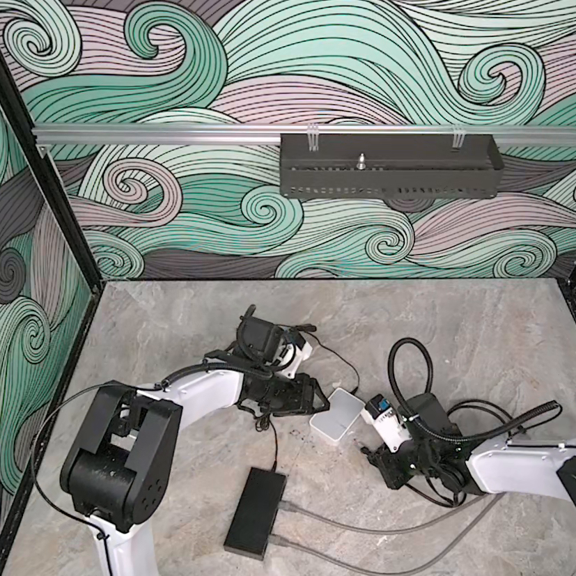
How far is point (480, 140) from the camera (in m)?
0.970
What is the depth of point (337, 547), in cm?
84.1
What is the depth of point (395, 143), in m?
0.980
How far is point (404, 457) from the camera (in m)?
0.822
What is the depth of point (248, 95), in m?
0.946
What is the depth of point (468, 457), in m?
0.672
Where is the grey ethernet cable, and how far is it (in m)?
(289, 506), 0.873 m
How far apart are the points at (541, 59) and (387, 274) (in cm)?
56.3
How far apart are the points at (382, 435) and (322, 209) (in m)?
0.529
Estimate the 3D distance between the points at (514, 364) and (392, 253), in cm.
38.7
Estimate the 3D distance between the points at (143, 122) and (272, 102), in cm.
25.5
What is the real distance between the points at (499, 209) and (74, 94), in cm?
90.4
